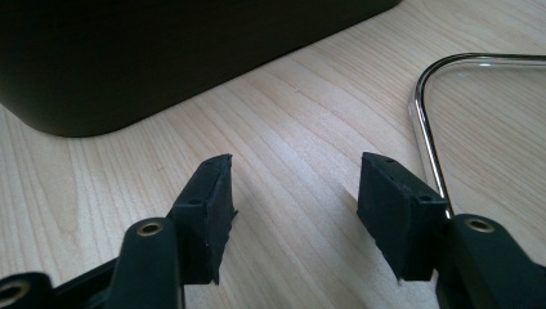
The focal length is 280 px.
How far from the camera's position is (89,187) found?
0.372 feet

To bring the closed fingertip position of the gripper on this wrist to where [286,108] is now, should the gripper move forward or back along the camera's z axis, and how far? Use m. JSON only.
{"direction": "forward", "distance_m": 0.022}

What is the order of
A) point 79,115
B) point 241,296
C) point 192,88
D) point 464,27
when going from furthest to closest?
1. point 464,27
2. point 192,88
3. point 79,115
4. point 241,296

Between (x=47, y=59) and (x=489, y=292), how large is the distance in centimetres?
13.0

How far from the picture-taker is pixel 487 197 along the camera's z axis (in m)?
0.110

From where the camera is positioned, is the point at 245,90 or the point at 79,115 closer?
the point at 79,115

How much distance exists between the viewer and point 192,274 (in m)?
0.064

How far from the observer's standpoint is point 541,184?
0.368 ft

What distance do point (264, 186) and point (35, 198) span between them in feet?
0.301

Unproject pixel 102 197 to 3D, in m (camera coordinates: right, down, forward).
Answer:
(-0.068, 0.017, 0.111)

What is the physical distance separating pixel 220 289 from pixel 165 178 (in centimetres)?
4.9

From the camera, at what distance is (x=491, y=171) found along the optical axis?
4.54 inches

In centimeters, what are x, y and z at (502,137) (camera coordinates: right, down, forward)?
(10.3, -0.8, 12.4)

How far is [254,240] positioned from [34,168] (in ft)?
0.327

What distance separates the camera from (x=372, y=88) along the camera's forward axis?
5.55 inches

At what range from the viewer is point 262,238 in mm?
102

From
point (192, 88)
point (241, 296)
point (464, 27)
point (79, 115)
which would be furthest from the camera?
point (464, 27)

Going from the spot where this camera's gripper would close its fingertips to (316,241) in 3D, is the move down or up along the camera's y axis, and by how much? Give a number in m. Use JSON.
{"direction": "down", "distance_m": 0.025}

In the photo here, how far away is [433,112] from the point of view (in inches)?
5.21

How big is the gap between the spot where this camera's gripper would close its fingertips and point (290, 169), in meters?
0.005

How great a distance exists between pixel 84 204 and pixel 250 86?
8.9cm

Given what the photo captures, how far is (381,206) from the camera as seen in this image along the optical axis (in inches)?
3.10

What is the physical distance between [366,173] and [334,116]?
5.0 cm

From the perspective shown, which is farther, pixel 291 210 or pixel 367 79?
pixel 367 79

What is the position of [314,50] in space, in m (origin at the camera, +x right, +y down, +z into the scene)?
(0.024, -0.058, 0.156)

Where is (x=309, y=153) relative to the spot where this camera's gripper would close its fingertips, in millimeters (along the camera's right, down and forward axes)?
(7, -7, 9)
